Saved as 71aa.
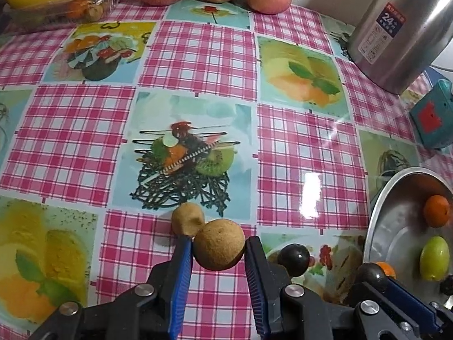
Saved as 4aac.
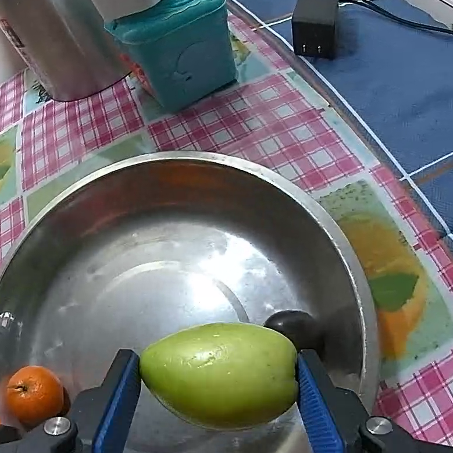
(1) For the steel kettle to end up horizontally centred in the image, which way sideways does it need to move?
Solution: right
